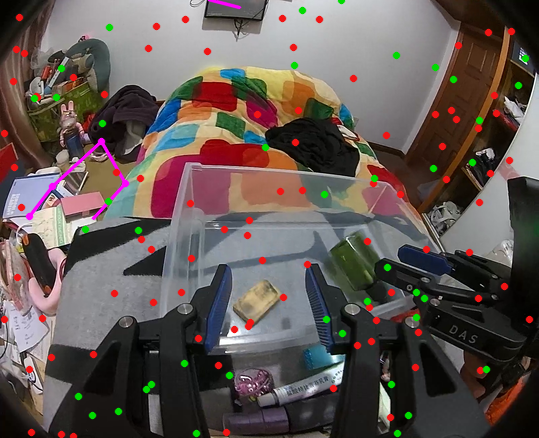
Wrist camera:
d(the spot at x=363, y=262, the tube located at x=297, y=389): 13 cm
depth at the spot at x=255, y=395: 11 cm
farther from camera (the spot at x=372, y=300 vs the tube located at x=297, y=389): the spot at x=372, y=300
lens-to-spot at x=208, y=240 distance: 22 cm
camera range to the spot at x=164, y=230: 21 cm
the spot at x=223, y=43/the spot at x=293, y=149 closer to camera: the spot at x=293, y=149
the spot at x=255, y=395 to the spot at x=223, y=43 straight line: 170 cm
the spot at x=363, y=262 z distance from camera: 18 cm
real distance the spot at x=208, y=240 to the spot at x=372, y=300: 19 cm
